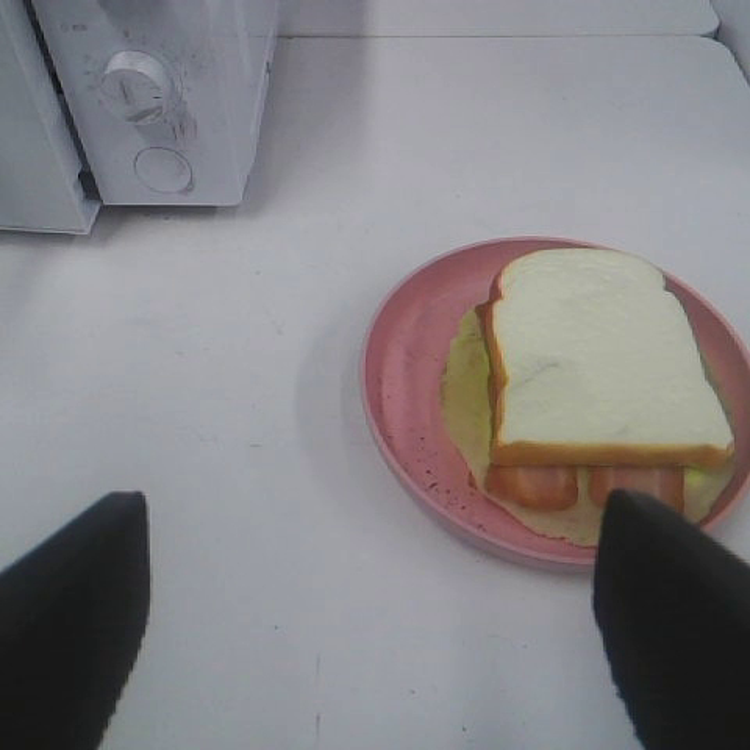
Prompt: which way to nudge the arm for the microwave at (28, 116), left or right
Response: Left for the microwave at (28, 116).

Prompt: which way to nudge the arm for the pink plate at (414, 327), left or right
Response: Right for the pink plate at (414, 327).

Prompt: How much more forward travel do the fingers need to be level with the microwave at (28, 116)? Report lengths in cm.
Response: The microwave at (28, 116): 39.1 cm.

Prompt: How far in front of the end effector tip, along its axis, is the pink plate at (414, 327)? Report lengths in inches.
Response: 13.1 in more.

